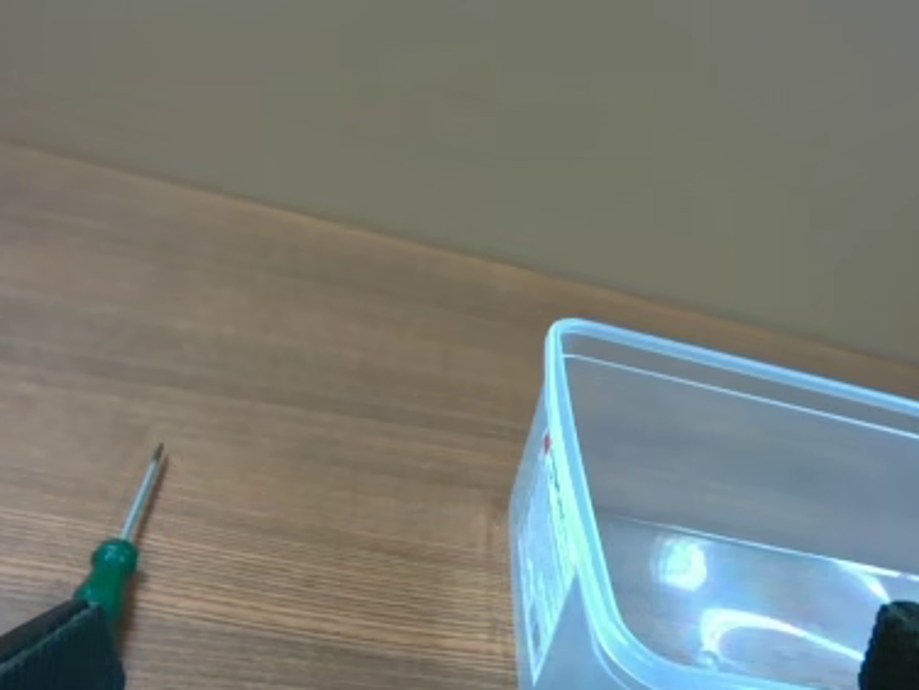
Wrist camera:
1. Moving the container at column 749, row 495 away from the photo's centre by pushing: which side is the pusher on, left or right?
left
2. From which side should air be blown at the screwdriver at column 113, row 563 to move it away from the photo's middle, left or right?
right
